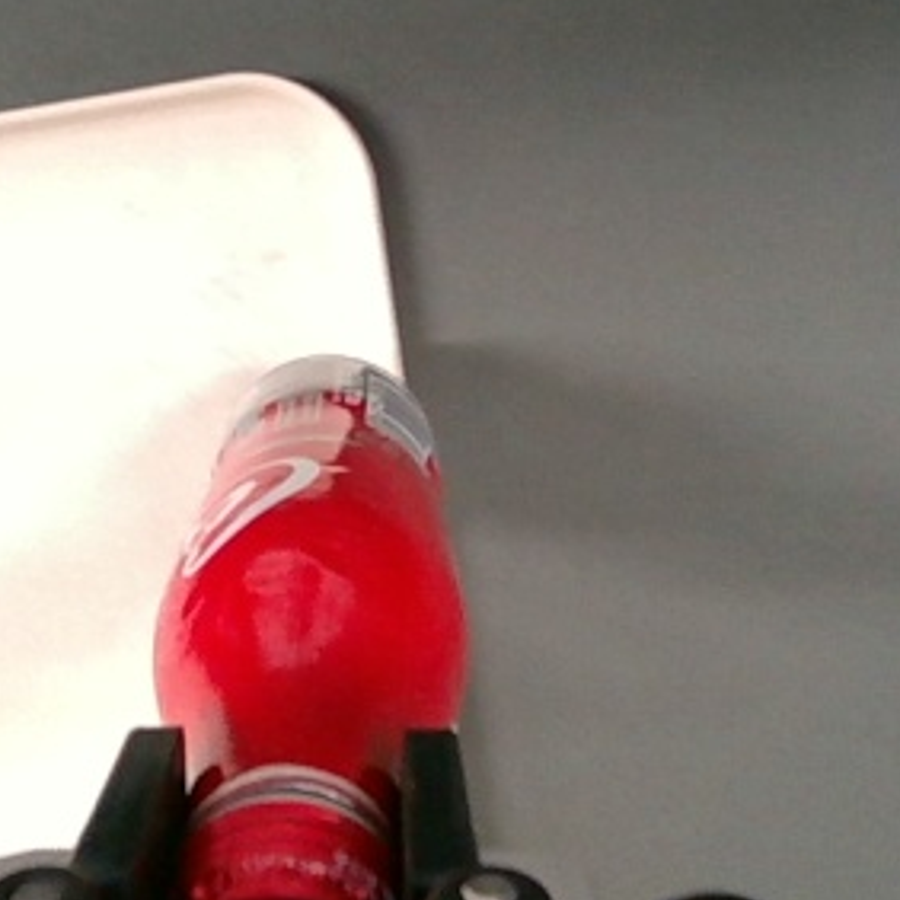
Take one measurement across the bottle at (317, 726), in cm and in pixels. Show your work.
Actual size ≈ 3.8 cm
Endpoints: (173, 726), (448, 726)
Size in pixels = 448 - 173 = 275 px
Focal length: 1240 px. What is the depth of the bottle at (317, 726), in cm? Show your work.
Depth = focal length * actual size / size in pixels = 1240 * 3.8 / 275 = 17.1 cm
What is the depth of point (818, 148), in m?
0.33
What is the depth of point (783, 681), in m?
0.36
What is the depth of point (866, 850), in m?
0.36
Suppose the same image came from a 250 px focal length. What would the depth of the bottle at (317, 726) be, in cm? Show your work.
Depth = focal length * actual size / size in pixels = 250 * 3.8 / 275 = 3.5 cm
